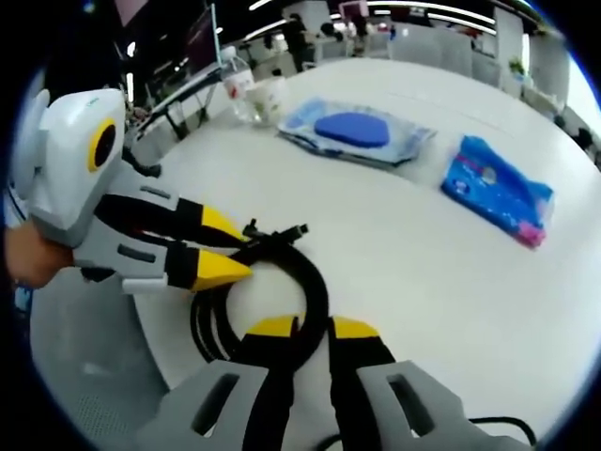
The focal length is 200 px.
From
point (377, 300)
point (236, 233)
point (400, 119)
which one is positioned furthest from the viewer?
point (400, 119)

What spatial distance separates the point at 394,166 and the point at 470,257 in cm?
11.4

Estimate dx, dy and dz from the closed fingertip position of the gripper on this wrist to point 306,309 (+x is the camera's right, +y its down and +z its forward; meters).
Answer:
(-0.013, 0.000, 0.001)

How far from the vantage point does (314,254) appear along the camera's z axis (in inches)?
6.09

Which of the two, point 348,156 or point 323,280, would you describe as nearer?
point 323,280

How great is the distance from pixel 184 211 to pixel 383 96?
0.406 m

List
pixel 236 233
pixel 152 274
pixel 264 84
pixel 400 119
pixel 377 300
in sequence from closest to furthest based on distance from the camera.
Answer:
1. pixel 152 274
2. pixel 377 300
3. pixel 236 233
4. pixel 400 119
5. pixel 264 84

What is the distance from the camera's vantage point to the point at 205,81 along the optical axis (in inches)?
15.91

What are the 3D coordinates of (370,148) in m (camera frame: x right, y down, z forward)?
(0.068, -0.089, 0.203)

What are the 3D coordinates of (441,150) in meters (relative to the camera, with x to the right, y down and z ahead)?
(0.165, -0.097, 0.194)

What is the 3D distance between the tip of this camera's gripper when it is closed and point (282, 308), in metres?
0.031

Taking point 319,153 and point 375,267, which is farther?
point 319,153

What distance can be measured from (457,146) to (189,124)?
193.8cm

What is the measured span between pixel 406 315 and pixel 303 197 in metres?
0.138

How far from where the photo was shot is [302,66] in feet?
7.081

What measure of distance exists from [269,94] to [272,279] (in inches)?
11.03

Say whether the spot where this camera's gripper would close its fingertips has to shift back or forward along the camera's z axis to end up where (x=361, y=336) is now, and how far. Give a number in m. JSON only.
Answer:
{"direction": "back", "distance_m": 0.050}

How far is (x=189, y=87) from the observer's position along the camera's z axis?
377 mm

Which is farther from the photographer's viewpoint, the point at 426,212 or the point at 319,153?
the point at 319,153

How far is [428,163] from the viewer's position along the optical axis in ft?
0.607

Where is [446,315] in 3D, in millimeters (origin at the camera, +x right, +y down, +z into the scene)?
(94, 59, 103)

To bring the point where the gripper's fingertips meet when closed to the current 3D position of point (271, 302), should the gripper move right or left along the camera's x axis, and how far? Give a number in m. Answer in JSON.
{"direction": "left", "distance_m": 0.039}

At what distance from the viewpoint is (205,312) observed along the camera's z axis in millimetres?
138

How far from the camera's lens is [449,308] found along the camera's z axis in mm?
104

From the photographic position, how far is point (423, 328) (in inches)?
4.05

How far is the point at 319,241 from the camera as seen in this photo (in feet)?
0.525

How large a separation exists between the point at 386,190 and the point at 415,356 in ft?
0.470
